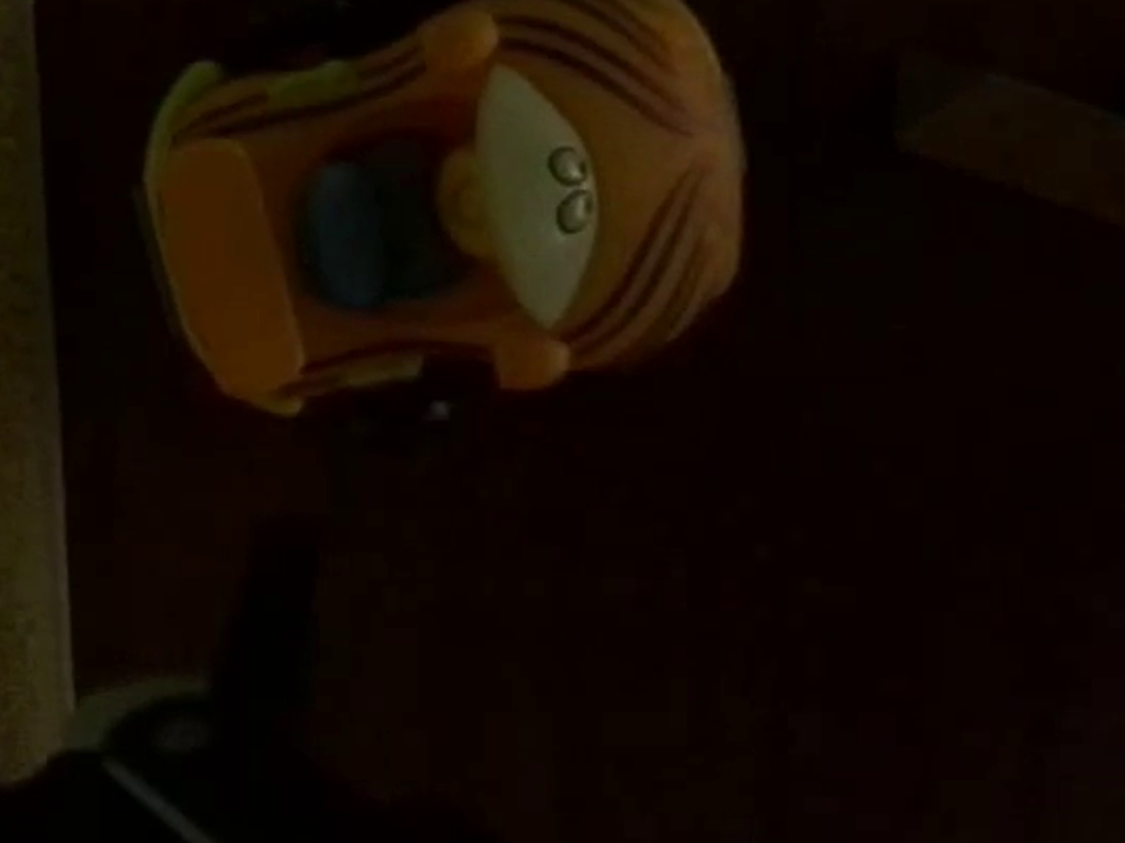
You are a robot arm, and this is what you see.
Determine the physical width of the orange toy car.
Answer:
Maybe 6.8 cm.
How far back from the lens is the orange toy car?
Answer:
About 28.8 cm from the camera.
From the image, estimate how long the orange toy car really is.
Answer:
I'd guess 11.4 cm.
